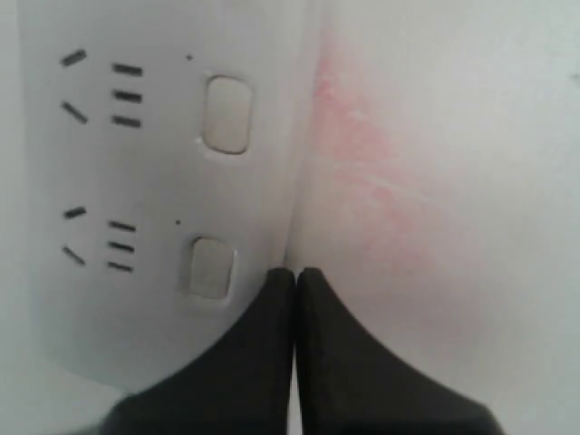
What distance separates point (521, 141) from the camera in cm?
12.5

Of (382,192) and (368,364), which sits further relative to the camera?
(382,192)

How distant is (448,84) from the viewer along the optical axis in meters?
0.124

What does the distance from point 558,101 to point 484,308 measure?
0.065 metres

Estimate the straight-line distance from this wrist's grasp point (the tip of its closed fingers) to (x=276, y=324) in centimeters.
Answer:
3.6

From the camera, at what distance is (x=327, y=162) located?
136 mm

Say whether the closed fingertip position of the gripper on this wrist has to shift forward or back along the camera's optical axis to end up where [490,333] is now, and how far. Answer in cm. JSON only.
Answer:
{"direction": "forward", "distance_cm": 2.3}

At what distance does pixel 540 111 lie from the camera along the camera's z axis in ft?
0.399

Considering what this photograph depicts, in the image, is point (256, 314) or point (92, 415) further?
point (92, 415)

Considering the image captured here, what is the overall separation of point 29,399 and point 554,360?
0.659 ft

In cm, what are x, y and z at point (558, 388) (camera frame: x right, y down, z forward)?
(8.6, 6.1, 14.5)

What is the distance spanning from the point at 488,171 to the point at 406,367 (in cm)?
7.8

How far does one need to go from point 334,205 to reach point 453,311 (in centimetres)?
5.1

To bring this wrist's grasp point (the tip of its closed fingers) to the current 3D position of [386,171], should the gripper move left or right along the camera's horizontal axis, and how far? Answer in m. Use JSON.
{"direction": "right", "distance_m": 0.028}

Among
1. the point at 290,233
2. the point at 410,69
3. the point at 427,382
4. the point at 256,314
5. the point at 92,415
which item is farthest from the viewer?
the point at 92,415

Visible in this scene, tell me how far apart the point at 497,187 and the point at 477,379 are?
0.066m

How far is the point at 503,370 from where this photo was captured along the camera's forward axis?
146 millimetres

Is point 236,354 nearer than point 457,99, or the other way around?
point 236,354

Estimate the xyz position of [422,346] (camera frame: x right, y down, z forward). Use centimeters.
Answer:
(4.4, 4.9, 14.9)

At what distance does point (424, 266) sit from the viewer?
0.463ft

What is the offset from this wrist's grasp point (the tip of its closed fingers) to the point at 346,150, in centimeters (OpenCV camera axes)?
(1.6, -4.8, 1.4)

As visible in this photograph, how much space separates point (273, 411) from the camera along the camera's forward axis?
5.4 centimetres

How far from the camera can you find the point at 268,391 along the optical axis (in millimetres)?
61

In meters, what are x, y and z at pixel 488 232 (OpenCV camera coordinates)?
(0.060, 0.010, 0.134)

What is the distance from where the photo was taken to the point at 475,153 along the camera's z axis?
12.8 cm

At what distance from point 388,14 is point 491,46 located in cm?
2.8

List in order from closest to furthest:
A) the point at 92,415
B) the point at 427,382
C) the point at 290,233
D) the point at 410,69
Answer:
the point at 427,382 → the point at 410,69 → the point at 290,233 → the point at 92,415
